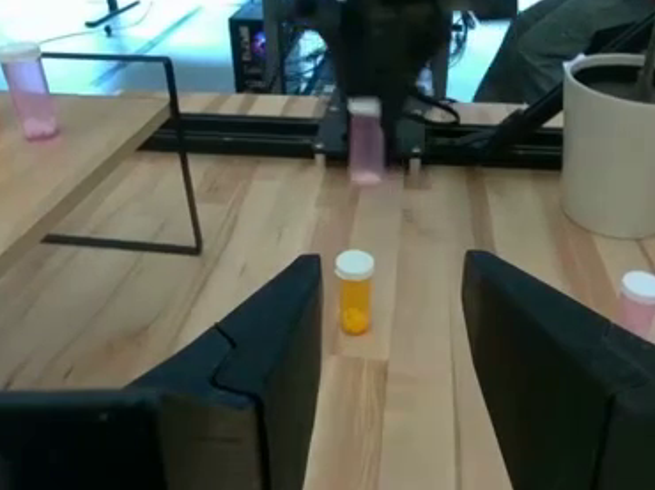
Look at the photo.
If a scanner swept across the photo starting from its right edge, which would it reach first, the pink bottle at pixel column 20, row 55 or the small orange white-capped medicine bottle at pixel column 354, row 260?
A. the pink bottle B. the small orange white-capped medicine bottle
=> B
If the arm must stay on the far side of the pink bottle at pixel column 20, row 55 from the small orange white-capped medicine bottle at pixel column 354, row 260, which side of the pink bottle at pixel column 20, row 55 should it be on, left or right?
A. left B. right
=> A
